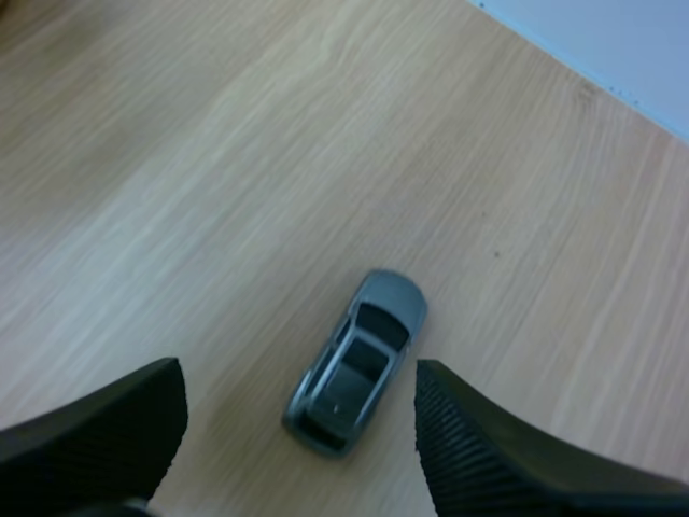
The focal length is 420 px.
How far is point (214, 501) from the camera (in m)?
0.135
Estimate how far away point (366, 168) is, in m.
0.182
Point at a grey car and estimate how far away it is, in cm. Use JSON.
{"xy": [357, 361], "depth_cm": 13.4}
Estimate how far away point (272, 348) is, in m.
0.153
